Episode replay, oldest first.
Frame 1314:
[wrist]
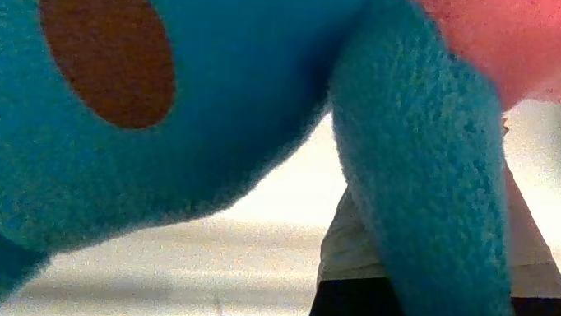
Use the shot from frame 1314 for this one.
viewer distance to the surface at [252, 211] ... 198 mm
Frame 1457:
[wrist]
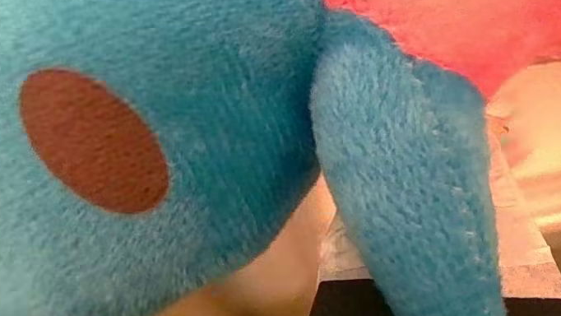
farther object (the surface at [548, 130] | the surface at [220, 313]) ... The surface at [548, 130]
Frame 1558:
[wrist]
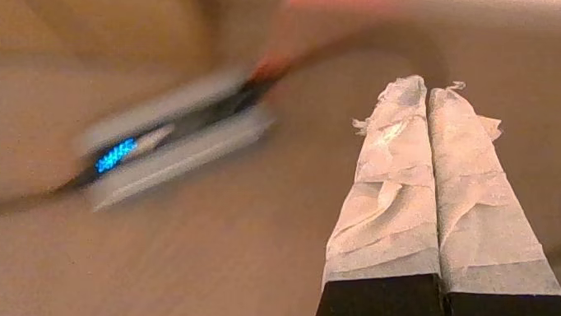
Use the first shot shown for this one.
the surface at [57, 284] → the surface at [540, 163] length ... 183 mm
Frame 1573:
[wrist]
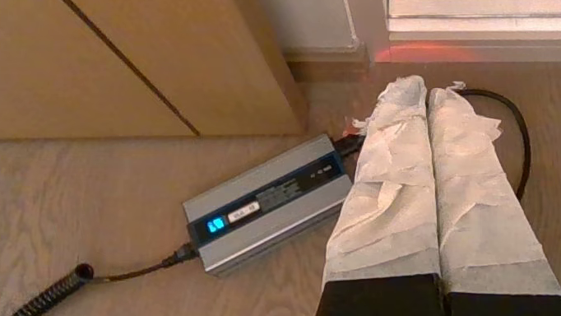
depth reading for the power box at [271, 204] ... 699 mm
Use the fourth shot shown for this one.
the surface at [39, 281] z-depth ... 803 mm
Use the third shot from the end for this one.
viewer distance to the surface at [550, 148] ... 929 mm
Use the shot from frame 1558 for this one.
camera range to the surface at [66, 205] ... 736 mm
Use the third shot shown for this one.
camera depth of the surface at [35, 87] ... 785 mm
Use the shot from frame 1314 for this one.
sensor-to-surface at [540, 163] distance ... 193 mm
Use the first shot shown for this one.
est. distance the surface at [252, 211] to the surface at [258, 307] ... 42 mm
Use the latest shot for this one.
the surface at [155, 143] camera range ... 835 mm
